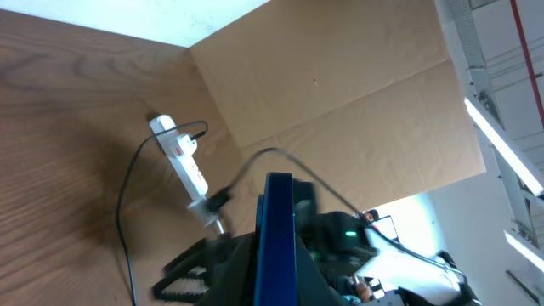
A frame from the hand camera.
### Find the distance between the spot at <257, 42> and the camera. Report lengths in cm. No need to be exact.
I'd estimate 92 centimeters.

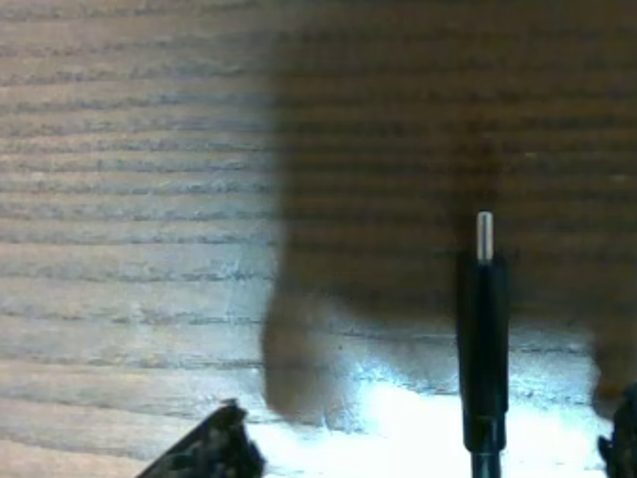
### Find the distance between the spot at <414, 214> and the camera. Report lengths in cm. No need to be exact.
I'd estimate 9 centimeters.

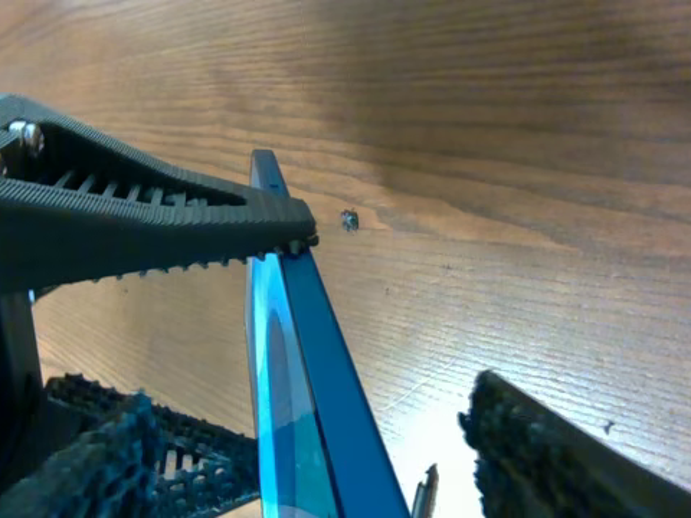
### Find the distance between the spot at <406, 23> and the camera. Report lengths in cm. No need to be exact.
I'd estimate 28 centimeters.

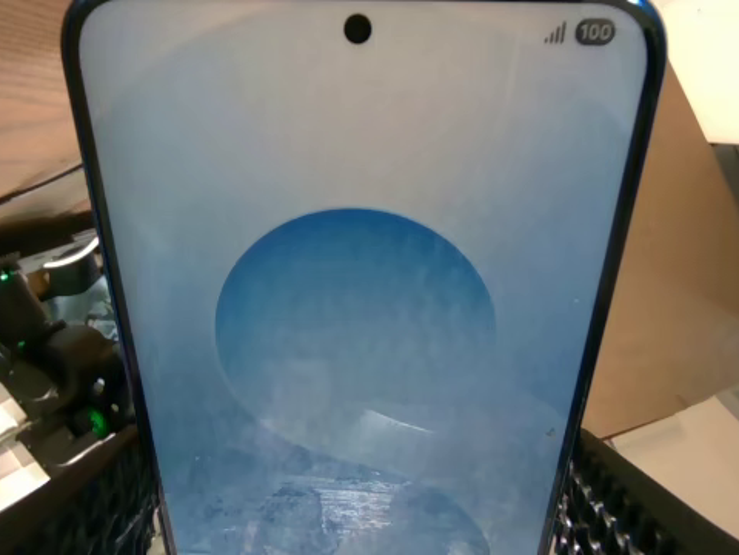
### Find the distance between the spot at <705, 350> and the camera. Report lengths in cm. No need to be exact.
I'd estimate 86 centimeters.

